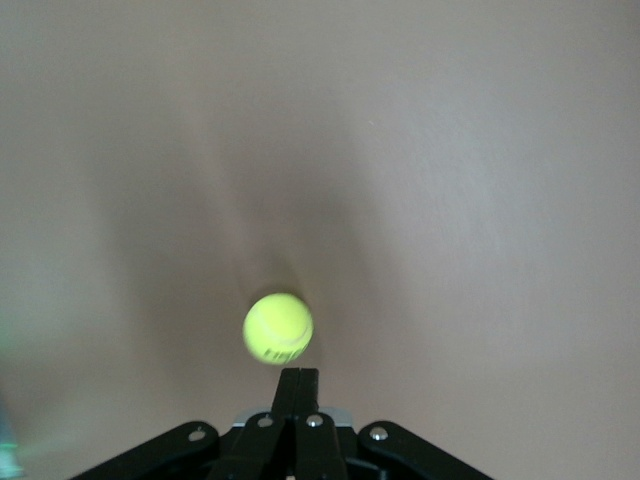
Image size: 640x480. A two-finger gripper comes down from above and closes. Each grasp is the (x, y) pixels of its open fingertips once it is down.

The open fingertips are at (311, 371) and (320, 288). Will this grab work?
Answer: No

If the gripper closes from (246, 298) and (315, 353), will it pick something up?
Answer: Yes

